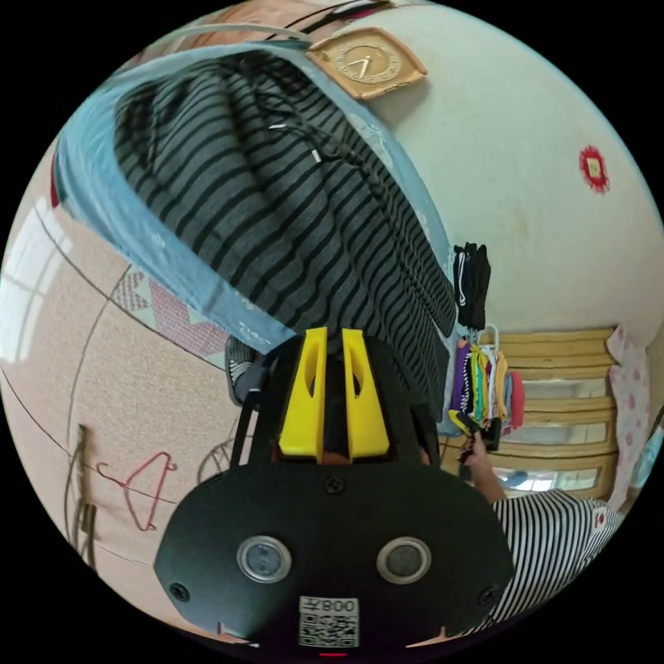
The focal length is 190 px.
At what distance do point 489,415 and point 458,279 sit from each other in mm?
813

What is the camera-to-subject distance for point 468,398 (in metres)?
0.976

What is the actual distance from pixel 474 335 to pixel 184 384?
1.704 m

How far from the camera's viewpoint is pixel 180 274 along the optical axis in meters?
0.253

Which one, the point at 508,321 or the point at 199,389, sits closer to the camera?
the point at 199,389

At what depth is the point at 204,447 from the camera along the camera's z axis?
0.679m

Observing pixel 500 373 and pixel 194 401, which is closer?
pixel 194 401

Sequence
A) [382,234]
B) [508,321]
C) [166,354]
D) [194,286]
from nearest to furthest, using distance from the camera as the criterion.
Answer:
[194,286], [382,234], [166,354], [508,321]

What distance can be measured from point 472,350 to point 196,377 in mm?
1494

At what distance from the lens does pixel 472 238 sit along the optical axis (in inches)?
39.31

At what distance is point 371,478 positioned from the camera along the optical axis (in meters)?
0.048

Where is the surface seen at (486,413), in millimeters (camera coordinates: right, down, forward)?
(903, 441, 883)

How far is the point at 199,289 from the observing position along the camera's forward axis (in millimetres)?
282

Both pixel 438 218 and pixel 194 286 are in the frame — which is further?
pixel 438 218

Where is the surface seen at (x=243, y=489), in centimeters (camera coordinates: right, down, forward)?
(-2.7, 4.6, 4.4)

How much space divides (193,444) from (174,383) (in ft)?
0.941

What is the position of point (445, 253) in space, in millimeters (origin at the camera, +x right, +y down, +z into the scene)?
(631, -477, 931)

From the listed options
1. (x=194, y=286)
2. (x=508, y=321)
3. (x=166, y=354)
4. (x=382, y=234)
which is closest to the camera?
(x=194, y=286)

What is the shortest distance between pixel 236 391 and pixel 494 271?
180.7 centimetres

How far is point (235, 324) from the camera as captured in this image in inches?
15.36

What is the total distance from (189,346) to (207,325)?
0.375 feet

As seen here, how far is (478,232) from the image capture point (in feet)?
3.066

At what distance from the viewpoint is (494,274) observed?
3.760ft
